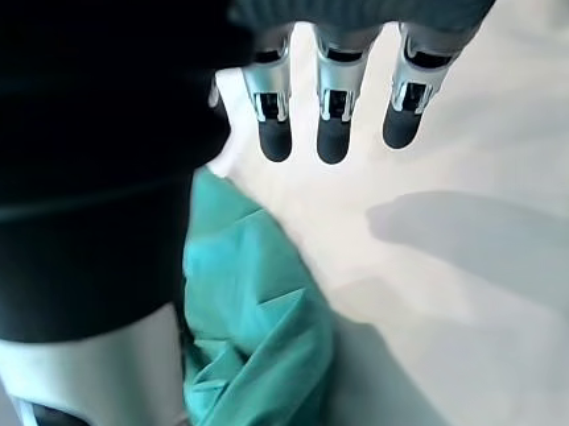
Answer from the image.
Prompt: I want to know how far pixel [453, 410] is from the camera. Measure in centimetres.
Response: 18.4 centimetres

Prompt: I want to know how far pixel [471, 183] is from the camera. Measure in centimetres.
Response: 22.5 centimetres

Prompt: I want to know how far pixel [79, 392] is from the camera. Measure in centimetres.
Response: 6.5 centimetres

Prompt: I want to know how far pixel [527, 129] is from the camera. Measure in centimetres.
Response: 22.3 centimetres

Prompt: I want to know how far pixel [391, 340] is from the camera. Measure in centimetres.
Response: 21.4 centimetres

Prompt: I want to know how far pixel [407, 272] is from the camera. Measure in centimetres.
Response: 22.6 centimetres

